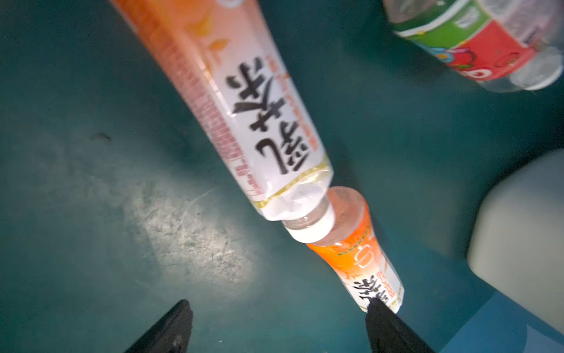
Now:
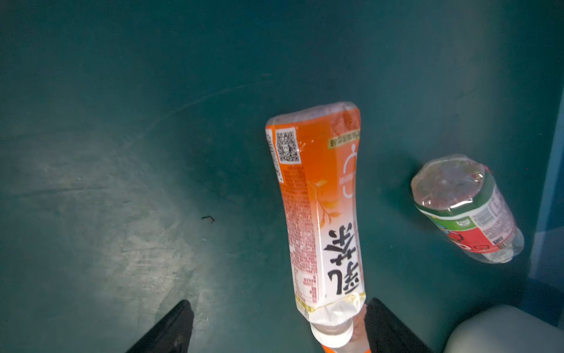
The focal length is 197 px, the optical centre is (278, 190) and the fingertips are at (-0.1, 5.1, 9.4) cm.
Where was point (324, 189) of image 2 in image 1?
[180, 2]
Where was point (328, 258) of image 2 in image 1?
[246, 124]
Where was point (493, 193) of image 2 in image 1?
out of view
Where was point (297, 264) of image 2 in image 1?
[220, 153]
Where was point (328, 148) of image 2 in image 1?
out of view
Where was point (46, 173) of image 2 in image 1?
out of view
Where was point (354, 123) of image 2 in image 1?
out of view
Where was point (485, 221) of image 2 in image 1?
[504, 2]
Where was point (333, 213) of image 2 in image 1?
[216, 43]
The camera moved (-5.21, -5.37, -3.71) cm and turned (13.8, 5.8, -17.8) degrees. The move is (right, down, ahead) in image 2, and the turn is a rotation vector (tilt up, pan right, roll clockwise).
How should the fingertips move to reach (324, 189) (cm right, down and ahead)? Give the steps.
Match in image 1: (180, 2)
Lens distortion: small
Without the rotation = (180, 2) rotated by (-13.8, -5.8, 17.8) degrees = (223, 53)
Parallax in y = 53 - 189 = -136 px
Pixels from centre = 53 - 190 = -137 px
Depth = (focal length * move down - pixels from centre * move ahead) / parallax = (197 * (-5.37) - (-137) * (-3.71)) / (-136) = (-1057.89 - 508.27) / (-136) = -1566.16 / (-136) = 11.5 cm
Right of the camera = (x - centre x) * depth / focal length = (324 - 278) * 11.5 / 197 = 2.7 cm
Down from the camera = (y - centre y) * depth / focal length = (189 - 190) * 11.5 / 197 = -0.1 cm
Offset = (right, down, depth) - fingertips = (2.7, -0.1, 11.5) - (-0.1, 5.1, 9.4) = (2.8, -5.2, 2.1) cm
Between the fingers? no
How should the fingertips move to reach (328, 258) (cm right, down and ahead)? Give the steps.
Match in image 1: (246, 124)
Lens distortion: small, but non-square pixels can throw off triangulation
Depth ≈ 13.3 cm
Right of the camera ≈ 3.4 cm
Down from the camera ≈ 4.2 cm
Offset = (right, down, depth) - fingertips = (3.4, 4.2, 13.3) - (-0.1, 5.1, 9.4) = (3.5, -0.9, 3.9) cm
Between the fingers? no
